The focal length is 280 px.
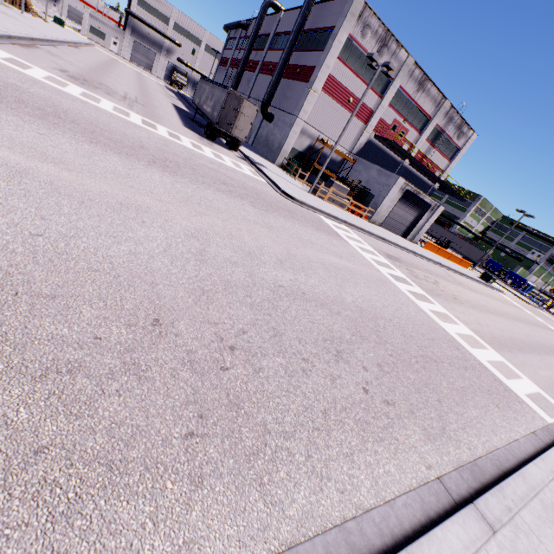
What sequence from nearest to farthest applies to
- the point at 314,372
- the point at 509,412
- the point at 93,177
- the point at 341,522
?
the point at 341,522 < the point at 314,372 < the point at 93,177 < the point at 509,412

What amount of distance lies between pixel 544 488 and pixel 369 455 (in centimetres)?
372

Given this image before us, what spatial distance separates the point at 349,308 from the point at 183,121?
2382cm

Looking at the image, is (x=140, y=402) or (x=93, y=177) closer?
(x=140, y=402)

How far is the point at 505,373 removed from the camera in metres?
9.98

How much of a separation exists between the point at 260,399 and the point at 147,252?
11.5 ft

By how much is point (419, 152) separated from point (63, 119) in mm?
37624

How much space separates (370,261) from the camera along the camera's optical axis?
14.3 metres

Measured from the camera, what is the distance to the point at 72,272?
159 inches

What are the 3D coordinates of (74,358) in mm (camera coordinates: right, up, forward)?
(-2220, -899, 3043)

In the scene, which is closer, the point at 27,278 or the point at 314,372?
the point at 27,278

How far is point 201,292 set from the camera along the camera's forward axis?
5156mm

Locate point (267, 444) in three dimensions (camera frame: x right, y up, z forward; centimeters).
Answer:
(-12, -200, 331)

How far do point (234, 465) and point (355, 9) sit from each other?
107ft

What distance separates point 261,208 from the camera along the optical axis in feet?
41.1

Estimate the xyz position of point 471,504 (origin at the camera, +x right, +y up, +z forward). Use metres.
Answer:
(2.60, -3.05, 3.71)

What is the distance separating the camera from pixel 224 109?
2086 centimetres

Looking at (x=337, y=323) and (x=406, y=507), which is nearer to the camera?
(x=406, y=507)

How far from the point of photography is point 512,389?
9.04 meters

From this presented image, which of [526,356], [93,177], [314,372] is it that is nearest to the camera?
[314,372]

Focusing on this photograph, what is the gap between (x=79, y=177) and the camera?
654 centimetres

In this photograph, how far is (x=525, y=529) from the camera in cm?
384

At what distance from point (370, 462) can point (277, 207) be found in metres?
12.2
